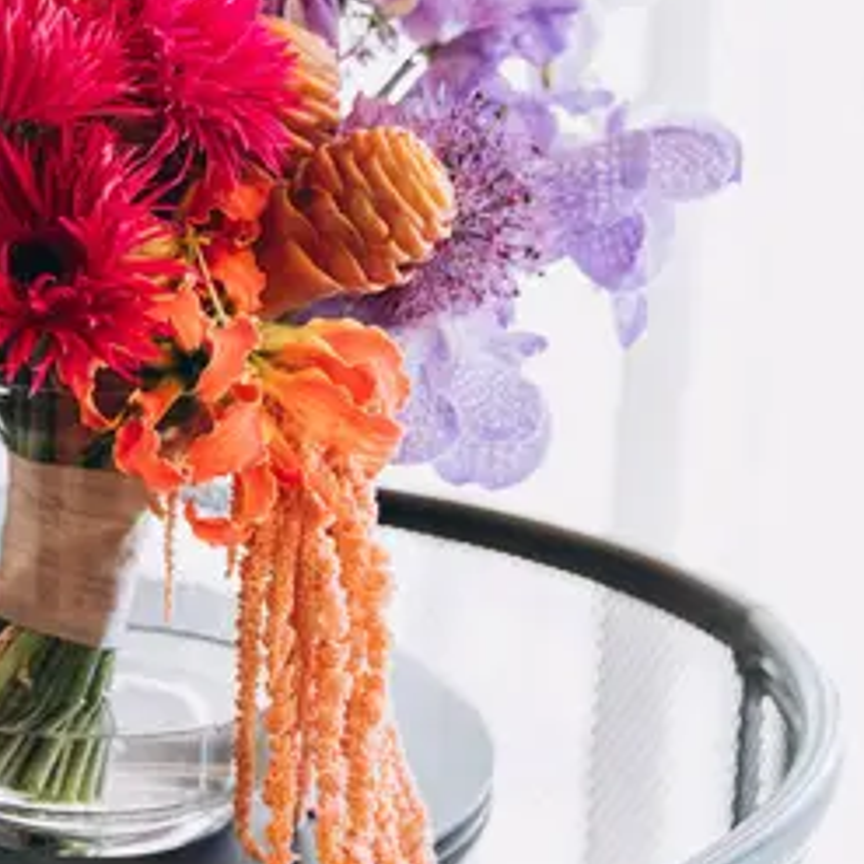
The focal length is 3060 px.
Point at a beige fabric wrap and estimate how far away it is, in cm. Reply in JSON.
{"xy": [68, 550], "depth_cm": 112.4}
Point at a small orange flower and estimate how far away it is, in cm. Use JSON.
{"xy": [264, 414], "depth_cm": 105.1}
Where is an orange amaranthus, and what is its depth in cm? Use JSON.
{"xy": [327, 767], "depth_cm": 106.1}
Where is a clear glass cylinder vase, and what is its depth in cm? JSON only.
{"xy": [47, 634], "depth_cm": 113.7}
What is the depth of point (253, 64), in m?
1.023
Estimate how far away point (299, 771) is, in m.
1.088
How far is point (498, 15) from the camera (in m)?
1.156
